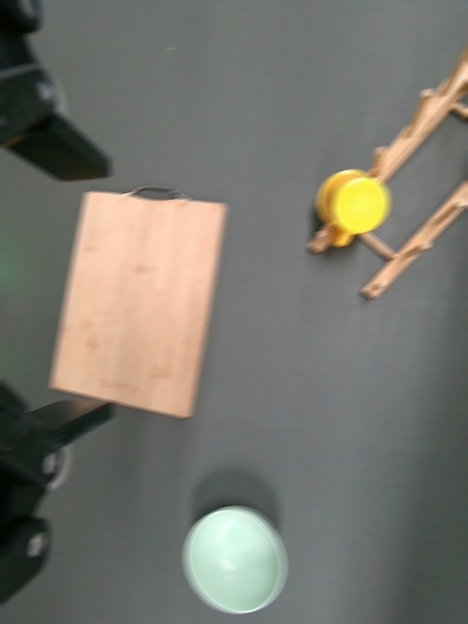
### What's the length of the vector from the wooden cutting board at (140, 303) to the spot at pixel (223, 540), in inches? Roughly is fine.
15

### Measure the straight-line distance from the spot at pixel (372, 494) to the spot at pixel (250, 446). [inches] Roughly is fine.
7

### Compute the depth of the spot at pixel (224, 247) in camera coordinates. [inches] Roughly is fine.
23

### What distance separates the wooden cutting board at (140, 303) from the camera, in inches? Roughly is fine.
23

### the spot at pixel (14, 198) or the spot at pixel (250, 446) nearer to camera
spot at pixel (250, 446)

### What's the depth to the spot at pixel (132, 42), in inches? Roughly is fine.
25

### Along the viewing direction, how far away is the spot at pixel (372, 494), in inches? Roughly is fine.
21

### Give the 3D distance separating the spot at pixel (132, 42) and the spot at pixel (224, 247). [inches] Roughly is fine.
16

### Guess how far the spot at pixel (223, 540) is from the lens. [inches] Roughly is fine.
22

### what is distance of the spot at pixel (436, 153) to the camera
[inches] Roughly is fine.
21

